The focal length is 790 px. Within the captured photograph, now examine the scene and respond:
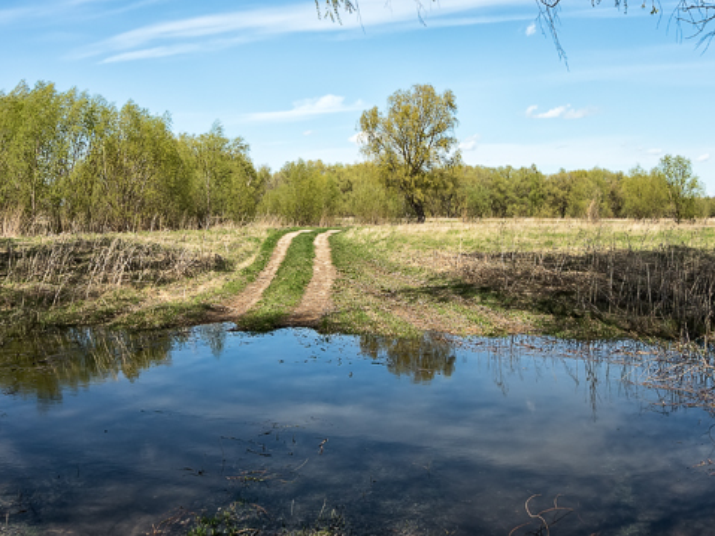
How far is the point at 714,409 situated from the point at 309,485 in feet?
16.0

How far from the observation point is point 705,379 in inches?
393

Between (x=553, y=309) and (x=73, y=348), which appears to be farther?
(x=553, y=309)

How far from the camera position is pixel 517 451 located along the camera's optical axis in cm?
729

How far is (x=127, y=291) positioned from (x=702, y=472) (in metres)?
12.8

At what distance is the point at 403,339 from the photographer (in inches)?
500

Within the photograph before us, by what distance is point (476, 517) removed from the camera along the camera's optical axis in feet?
19.1

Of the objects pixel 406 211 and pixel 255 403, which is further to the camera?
pixel 406 211

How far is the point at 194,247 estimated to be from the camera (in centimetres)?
2523

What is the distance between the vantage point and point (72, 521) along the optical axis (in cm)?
572

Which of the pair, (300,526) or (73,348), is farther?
(73,348)

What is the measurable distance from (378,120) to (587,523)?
179ft

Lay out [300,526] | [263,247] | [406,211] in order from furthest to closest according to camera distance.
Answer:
[406,211]
[263,247]
[300,526]

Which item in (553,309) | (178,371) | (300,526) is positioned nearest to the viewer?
(300,526)

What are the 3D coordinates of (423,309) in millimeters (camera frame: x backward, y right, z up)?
(-15061, 1230, -740)

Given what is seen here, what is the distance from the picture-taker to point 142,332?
13.6 m

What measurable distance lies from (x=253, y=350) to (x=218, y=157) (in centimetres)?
4831

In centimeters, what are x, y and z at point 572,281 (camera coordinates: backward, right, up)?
(-1661, 447, -22)

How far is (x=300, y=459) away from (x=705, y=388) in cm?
527

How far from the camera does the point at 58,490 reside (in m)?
6.34

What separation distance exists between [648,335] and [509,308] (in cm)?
278

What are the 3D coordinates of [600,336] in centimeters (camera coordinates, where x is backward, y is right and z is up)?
(-1253, 379, -103)

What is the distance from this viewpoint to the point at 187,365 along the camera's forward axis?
1113cm
